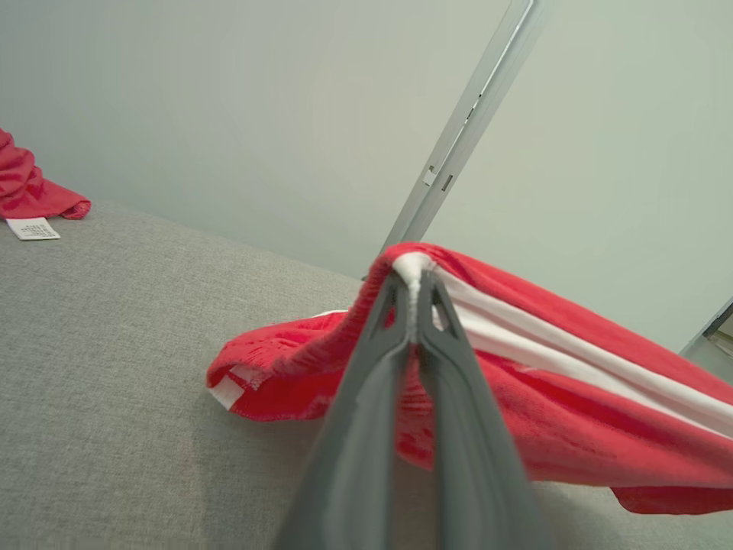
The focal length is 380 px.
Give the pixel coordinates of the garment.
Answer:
[595, 413]

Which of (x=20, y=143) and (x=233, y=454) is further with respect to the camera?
(x=20, y=143)

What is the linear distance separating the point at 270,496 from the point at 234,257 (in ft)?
0.83

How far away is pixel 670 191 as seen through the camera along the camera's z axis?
824mm

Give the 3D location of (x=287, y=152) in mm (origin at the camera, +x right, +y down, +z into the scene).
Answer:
(-137, -217, 665)

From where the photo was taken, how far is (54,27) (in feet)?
1.75

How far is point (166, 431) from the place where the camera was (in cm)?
21.6

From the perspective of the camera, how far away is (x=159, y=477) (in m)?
0.20

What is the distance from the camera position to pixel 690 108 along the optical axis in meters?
0.72

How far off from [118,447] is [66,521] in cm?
3.7

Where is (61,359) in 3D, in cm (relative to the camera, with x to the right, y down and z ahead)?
(-17.4, 4.8, 22.4)

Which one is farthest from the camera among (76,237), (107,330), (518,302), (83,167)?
(83,167)

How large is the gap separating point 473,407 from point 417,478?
215mm

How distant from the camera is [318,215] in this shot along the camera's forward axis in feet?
2.40

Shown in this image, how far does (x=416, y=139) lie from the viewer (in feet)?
2.25

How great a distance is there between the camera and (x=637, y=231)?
0.87 m

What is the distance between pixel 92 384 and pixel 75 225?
0.593 ft

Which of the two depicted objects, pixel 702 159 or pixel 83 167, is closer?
pixel 83 167
